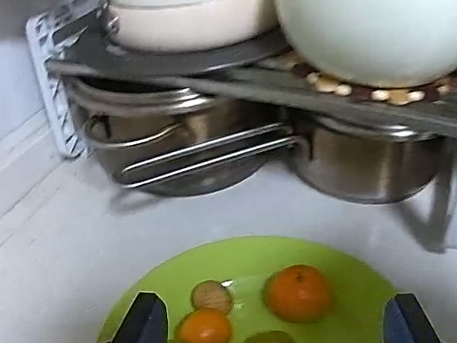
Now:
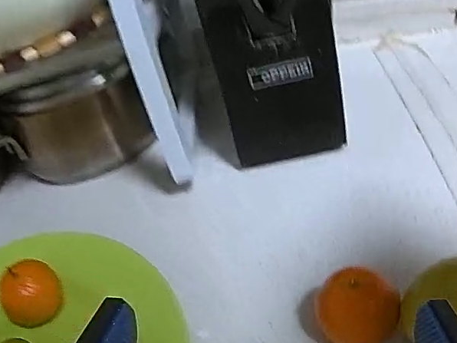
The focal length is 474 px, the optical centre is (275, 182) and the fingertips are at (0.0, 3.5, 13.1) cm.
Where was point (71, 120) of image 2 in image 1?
[360, 148]
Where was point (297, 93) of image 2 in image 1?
out of view
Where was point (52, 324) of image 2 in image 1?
[309, 328]
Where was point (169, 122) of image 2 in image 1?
out of view
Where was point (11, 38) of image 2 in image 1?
[368, 75]
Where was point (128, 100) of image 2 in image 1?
[415, 158]
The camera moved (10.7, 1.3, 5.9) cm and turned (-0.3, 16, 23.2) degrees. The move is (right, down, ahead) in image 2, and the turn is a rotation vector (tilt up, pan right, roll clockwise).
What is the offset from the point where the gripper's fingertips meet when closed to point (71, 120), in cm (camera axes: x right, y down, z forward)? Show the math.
In image 1: (360, 148)
Lens distortion: too large to triangulate
Depth ≈ 32.7 cm
Right of the camera ≈ -15.2 cm
Down from the camera ≈ -4.6 cm
Offset = (right, down, depth) - fingertips = (-15.2, -4.6, 32.7) - (0.0, 3.5, 13.1) = (-15.2, -8.1, 19.6) cm
Between the fingers? no
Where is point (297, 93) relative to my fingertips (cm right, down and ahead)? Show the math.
In image 1: out of view, so can't triangulate
Depth ≈ 31.4 cm
Right of the camera = (x - centre x) × depth / focal length = (297 - 275) × 31.4 / 474 = 1.5 cm
Down from the camera = (y - centre y) × depth / focal length = (93 - 182) × 31.4 / 474 = -5.9 cm
Offset = (right, down, depth) - fingertips = (1.5, -5.9, 31.4) - (0.0, 3.5, 13.1) = (1.5, -9.4, 18.3) cm
Between the fingers? no
